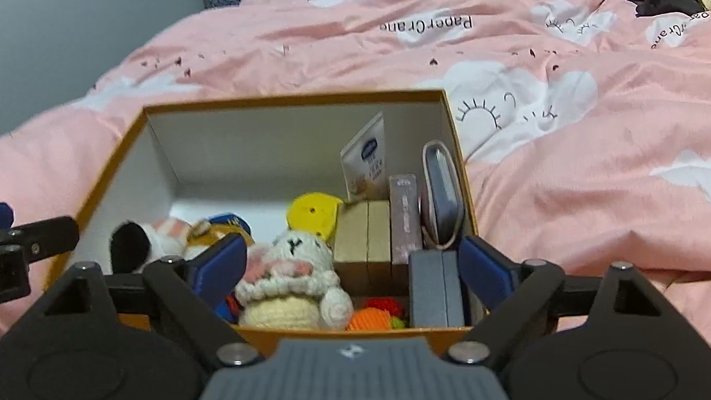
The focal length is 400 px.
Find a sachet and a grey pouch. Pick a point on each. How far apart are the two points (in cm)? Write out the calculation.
Sachet: pixel (367, 165), depth ≈ 31.7 cm
Grey pouch: pixel (443, 191), depth ≈ 26.7 cm
Gap in the image plane ≈ 5.4 cm
Depth gap = 31.7 − 26.7 = 5.0 cm
Straight-line distance = √(gap in the image plane² + depth gap²) = √(5.4² + 5.0²) = 7.4 cm
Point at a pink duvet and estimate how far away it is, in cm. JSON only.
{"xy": [572, 160], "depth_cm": 29.2}
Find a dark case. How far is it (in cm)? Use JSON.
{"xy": [438, 291], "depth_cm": 23.6}
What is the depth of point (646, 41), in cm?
57.9
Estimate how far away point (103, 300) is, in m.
0.06
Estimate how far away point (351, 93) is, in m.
0.34
